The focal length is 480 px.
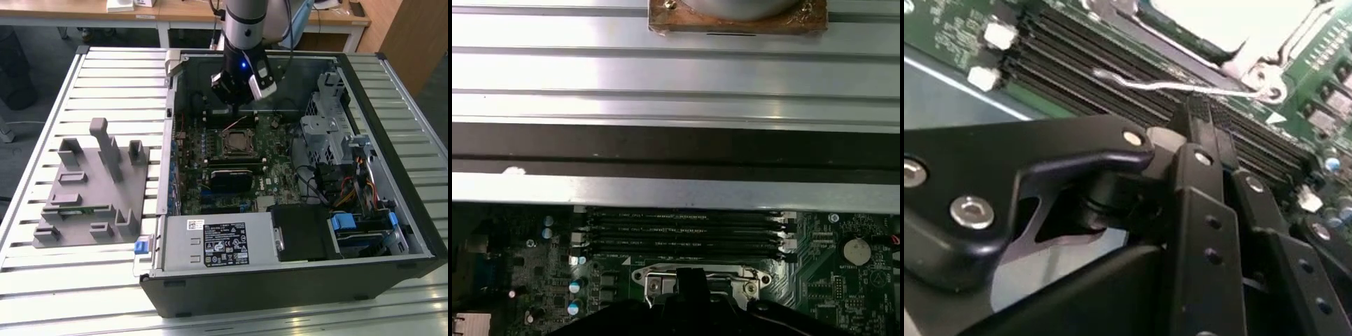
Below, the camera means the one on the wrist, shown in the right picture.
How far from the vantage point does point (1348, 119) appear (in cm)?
19.8

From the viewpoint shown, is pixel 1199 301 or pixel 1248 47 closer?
pixel 1199 301

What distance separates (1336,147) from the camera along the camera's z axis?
0.207m

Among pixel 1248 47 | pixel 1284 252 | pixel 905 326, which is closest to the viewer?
pixel 905 326

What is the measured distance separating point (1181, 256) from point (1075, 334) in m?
0.022

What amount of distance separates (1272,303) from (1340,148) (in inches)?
5.65

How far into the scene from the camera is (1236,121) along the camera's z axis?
0.665ft

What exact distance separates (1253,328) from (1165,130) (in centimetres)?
6.7

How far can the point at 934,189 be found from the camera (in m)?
0.074

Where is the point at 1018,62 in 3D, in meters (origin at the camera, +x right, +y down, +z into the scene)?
(-0.043, -0.042, 0.191)

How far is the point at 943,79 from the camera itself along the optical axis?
20.0 cm

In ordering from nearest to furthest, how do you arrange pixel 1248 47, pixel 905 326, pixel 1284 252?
pixel 905 326
pixel 1284 252
pixel 1248 47

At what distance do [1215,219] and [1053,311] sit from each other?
0.039 m

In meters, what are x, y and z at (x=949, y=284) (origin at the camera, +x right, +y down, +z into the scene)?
(-0.026, 0.017, 0.072)

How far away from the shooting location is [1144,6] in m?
0.174

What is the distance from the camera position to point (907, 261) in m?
0.071

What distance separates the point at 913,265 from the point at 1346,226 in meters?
0.219

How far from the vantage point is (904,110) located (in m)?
0.180

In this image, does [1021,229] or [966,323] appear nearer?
[966,323]

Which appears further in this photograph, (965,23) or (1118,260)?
(965,23)

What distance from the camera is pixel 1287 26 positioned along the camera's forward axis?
0.561 feet

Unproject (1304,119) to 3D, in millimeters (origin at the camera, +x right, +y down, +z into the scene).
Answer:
(77, -21, 201)

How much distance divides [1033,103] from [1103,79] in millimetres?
34
